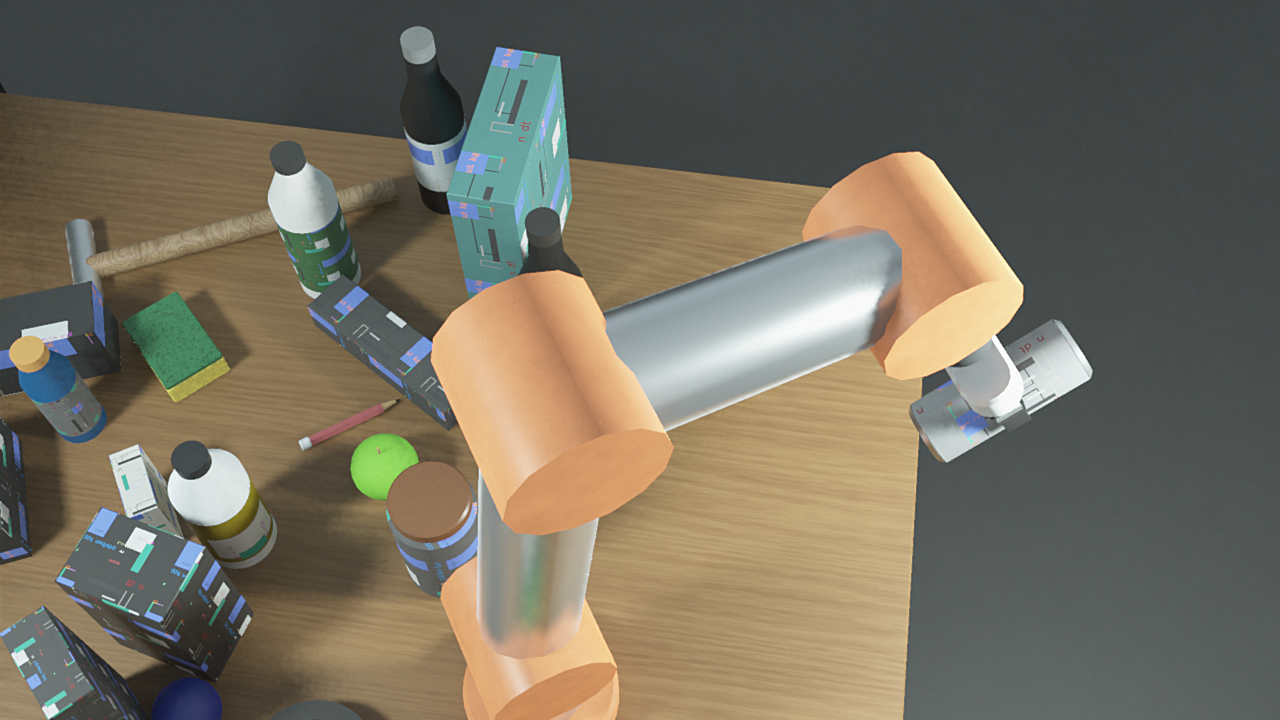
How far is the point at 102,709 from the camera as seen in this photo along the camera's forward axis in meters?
1.04

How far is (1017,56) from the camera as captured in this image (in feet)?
7.94

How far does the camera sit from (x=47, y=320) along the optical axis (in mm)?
1300

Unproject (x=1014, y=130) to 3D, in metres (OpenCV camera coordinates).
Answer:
(0.632, -0.387, 2.338)

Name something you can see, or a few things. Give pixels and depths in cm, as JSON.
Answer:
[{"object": "bottle", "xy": [430, 119], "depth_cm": 132.4}, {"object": "box", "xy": [156, 594], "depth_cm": 108.0}]

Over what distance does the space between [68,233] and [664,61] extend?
49.20 inches

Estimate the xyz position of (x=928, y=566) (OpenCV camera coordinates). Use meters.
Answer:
(0.406, 0.291, 1.950)

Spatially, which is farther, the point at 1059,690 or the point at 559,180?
the point at 1059,690

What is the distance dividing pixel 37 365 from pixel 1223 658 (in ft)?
5.03

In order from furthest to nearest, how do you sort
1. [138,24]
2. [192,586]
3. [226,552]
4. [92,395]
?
[138,24] → [92,395] → [226,552] → [192,586]

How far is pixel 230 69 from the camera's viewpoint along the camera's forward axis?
7.946 feet

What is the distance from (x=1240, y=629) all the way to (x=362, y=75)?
164.9 centimetres

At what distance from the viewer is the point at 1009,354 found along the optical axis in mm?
1052

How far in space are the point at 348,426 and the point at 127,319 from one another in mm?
247

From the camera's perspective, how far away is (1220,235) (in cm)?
222.7

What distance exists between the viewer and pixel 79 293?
51.77 inches

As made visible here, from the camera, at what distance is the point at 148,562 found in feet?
3.59

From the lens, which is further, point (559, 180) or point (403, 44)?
point (559, 180)
